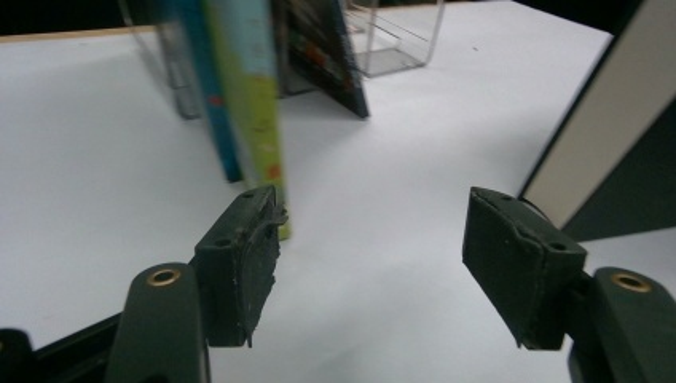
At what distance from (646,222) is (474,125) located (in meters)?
0.121

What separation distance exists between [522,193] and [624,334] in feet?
0.527

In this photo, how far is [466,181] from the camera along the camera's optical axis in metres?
0.212

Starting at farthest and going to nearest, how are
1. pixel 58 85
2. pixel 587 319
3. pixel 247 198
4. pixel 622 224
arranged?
1. pixel 58 85
2. pixel 622 224
3. pixel 247 198
4. pixel 587 319

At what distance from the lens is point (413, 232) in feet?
0.579

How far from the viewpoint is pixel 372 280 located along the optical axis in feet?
0.503

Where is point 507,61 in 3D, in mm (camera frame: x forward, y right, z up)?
(372, 185, 141)

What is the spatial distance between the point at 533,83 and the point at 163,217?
341mm

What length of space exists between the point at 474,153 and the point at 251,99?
6.81 inches

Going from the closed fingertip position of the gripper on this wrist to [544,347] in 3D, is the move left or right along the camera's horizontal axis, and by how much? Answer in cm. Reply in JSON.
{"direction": "right", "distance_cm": 3.3}

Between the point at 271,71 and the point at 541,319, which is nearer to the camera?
the point at 541,319

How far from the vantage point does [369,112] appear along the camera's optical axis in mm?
250

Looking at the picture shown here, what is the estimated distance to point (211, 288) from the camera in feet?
0.225

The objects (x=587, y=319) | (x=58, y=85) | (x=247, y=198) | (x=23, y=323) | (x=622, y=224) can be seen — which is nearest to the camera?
(x=587, y=319)

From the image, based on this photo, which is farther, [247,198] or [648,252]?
[648,252]

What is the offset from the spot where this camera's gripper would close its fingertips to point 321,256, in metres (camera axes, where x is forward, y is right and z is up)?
(0.048, -0.018, -0.023)

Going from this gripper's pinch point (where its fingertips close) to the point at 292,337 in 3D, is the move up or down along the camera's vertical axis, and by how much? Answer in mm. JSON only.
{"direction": "down", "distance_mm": 49}

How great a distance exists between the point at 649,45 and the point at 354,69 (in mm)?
142

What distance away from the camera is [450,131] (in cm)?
25.4

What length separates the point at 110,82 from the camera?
26.2 cm

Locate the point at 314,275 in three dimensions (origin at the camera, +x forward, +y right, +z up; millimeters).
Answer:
(152, -10, -37)

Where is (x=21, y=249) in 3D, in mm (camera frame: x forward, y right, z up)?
(148, -136, -25)

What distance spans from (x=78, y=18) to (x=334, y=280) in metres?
0.358

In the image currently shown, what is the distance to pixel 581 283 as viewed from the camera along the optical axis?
67mm

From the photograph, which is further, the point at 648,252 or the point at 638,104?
the point at 648,252

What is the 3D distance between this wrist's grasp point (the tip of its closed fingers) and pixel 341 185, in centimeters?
8.6

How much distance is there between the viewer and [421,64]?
33.7 cm
